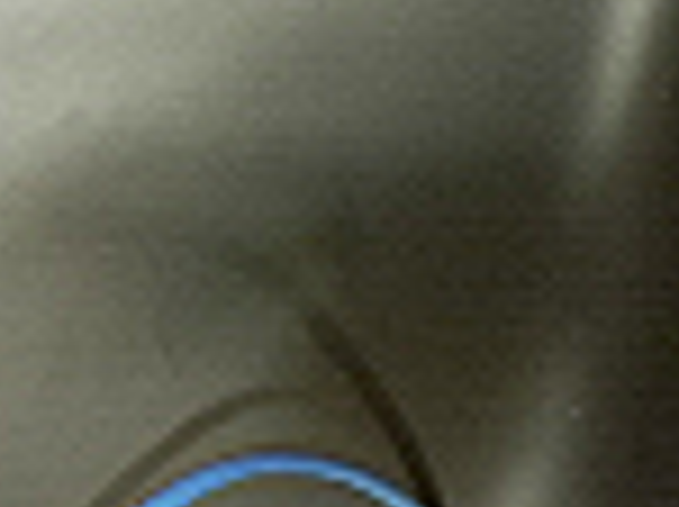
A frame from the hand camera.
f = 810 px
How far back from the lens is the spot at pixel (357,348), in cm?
About 16.0 cm
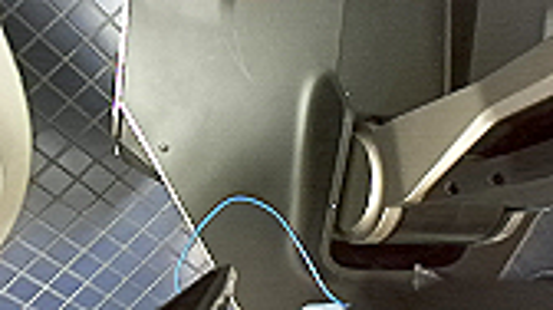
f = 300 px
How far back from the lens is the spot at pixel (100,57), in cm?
About 52.3 cm
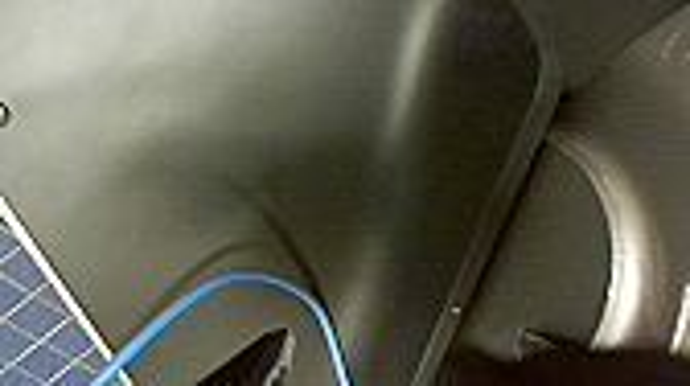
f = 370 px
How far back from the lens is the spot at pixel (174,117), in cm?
About 13.5 cm
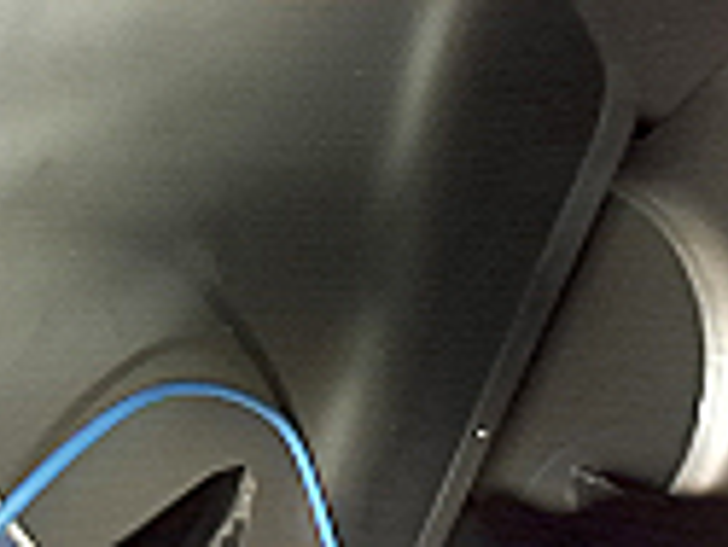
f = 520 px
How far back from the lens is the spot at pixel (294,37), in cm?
About 14.1 cm
